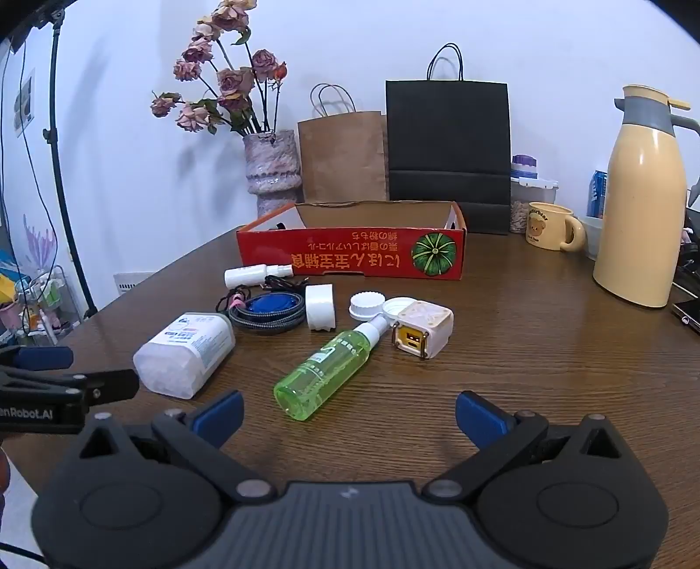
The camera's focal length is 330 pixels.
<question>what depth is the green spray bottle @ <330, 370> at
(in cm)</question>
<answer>23.5 cm.</answer>
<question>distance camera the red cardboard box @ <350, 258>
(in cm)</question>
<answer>44.0 cm.</answer>
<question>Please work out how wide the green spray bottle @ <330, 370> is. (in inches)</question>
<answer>1.3 in.</answer>
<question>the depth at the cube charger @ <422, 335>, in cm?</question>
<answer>26.8 cm.</answer>
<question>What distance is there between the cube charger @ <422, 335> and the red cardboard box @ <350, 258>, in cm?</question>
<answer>20.5 cm.</answer>
